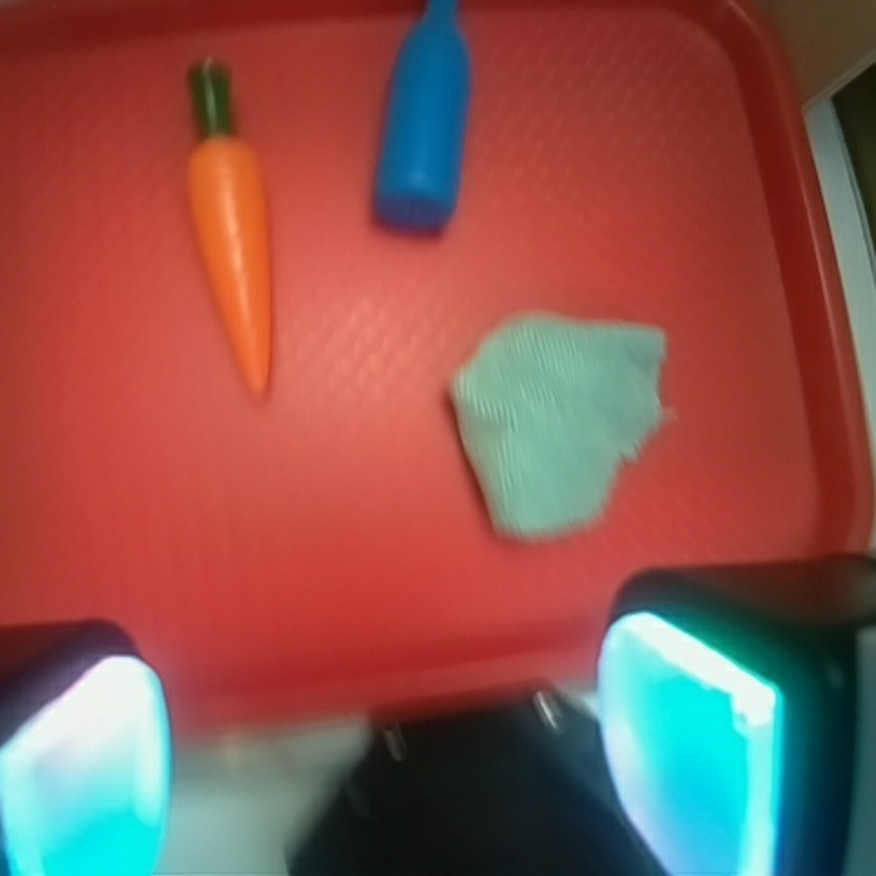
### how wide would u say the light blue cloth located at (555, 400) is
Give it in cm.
8.8 centimetres

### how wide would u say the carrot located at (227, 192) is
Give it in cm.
2.9 centimetres

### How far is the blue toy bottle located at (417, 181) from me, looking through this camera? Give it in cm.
23.6 centimetres

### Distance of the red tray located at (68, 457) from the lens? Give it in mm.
245 millimetres

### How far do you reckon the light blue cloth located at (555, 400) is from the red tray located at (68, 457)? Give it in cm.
20.5 centimetres

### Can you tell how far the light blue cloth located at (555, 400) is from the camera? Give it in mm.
255 millimetres

